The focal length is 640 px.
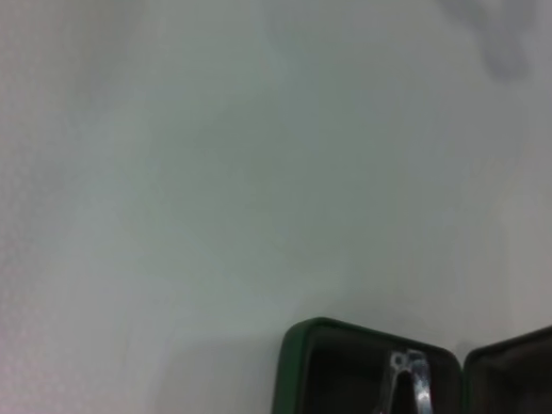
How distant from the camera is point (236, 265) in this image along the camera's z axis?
21.3 cm

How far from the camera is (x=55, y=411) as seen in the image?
177mm

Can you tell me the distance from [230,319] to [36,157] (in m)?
0.08

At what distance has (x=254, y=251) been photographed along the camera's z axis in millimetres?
217

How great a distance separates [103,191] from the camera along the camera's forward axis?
0.20 meters

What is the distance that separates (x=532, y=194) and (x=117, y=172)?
0.591 feet

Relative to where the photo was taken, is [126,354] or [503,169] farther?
[503,169]

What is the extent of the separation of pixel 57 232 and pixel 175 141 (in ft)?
0.16

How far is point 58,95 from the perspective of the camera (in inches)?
7.90

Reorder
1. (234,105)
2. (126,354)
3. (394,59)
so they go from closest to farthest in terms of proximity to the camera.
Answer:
(126,354)
(234,105)
(394,59)

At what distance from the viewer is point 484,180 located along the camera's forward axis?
0.27 meters

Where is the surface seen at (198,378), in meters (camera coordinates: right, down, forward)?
(-0.024, 0.052, 0.197)

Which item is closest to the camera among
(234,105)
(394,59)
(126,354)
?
(126,354)

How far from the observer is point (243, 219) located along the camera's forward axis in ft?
0.72

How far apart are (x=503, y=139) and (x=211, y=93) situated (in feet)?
0.45

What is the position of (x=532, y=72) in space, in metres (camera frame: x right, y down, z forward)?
(0.119, -0.063, 0.306)

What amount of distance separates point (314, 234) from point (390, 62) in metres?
0.09

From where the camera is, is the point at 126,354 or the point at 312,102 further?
the point at 312,102

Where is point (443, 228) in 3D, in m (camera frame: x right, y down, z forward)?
(0.066, 0.009, 0.256)

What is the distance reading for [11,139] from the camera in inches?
7.52

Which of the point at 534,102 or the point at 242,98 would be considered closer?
the point at 242,98

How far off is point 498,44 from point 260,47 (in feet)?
0.41

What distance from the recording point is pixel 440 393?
216 mm
